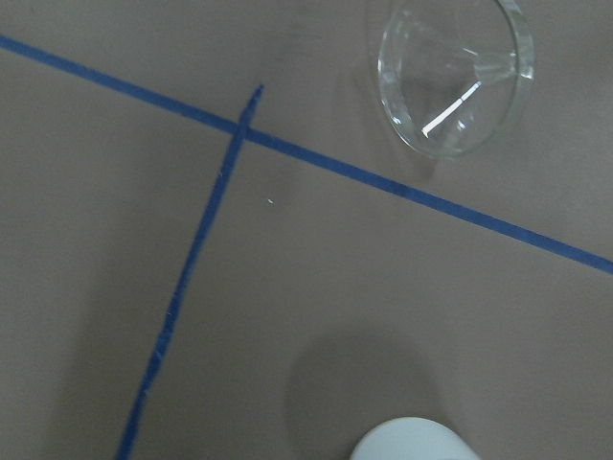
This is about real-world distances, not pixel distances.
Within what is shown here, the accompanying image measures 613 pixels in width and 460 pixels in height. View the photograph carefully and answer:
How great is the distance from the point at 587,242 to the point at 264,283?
246 millimetres

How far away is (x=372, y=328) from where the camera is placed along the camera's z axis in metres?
0.33

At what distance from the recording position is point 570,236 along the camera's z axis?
0.34m

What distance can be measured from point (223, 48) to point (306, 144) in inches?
4.01

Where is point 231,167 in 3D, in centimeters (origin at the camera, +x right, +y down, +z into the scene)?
(-5.8, -5.0, 34.3)

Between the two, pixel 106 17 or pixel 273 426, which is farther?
pixel 106 17

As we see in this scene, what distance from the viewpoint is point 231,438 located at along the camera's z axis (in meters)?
0.33

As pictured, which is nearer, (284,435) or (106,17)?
(284,435)

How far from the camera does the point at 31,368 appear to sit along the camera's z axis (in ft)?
1.09

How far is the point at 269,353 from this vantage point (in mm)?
330

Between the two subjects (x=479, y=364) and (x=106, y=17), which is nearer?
(x=479, y=364)

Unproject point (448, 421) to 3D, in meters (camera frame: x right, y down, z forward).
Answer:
(0.104, 0.138, 0.324)

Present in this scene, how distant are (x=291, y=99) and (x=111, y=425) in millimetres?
281

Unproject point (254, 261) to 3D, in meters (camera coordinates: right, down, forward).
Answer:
(-0.040, 0.022, 0.337)

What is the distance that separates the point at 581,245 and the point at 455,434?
0.557 feet

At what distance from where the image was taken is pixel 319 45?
0.35 m

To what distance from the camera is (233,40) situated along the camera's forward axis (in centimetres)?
35.4

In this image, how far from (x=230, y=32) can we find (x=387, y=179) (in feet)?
0.56

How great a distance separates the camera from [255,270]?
1.102 ft

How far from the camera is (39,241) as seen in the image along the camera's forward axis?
0.34 meters

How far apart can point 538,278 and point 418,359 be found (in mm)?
110
